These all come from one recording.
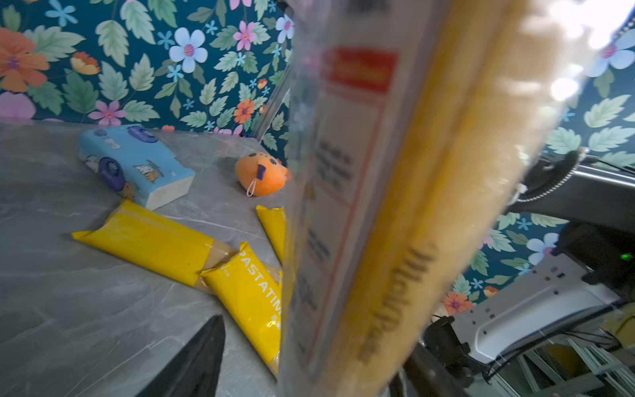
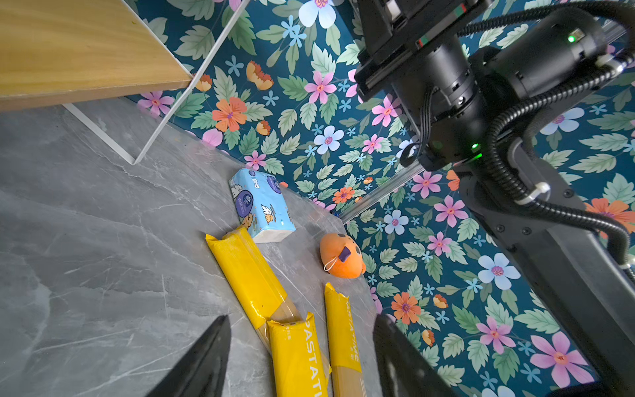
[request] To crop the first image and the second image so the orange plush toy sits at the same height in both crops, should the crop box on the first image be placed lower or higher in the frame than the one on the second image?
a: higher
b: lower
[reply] a
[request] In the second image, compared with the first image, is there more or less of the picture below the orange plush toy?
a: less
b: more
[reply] a
